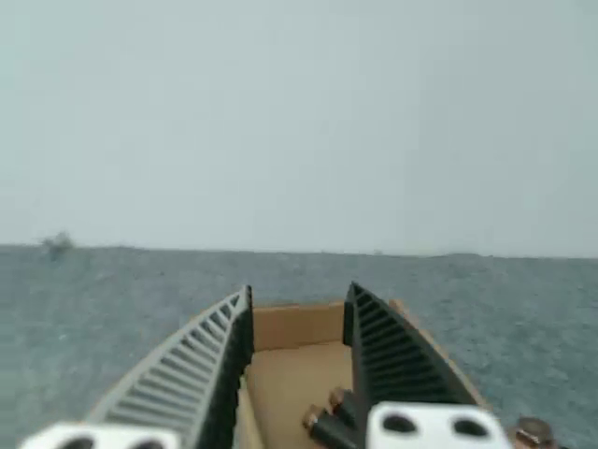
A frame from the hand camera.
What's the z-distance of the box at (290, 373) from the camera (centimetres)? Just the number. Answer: 33.7
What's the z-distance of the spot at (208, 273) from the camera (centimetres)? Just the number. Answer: 45.8
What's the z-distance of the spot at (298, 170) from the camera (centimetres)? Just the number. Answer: 51.2
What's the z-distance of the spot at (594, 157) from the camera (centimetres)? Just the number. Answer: 58.3
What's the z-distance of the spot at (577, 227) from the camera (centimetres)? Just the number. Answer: 63.0
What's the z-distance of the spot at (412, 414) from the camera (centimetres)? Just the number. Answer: 7.2
